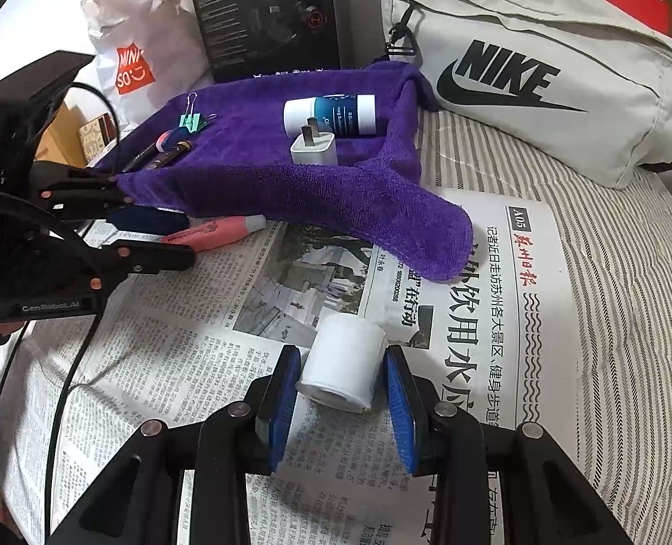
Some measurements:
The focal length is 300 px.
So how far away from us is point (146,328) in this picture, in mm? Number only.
148
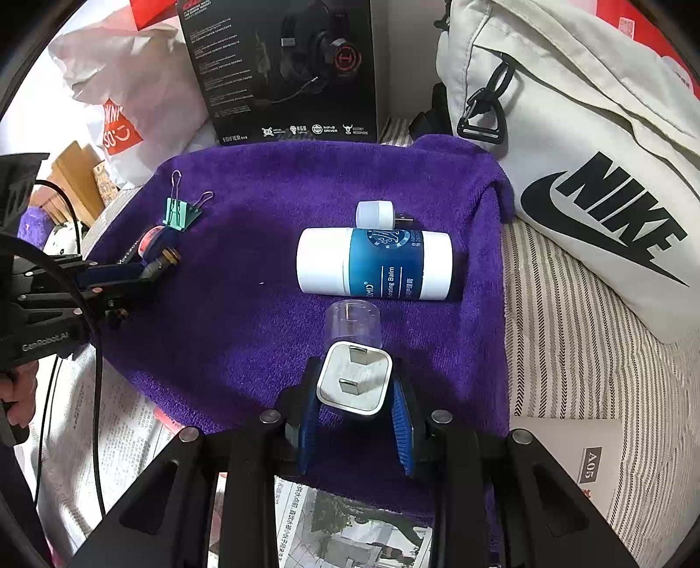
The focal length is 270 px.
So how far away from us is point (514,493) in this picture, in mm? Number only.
47
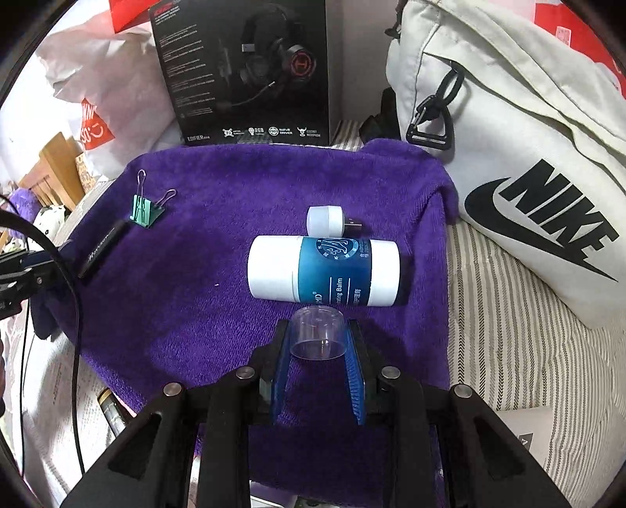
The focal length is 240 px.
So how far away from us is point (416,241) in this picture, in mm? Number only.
143
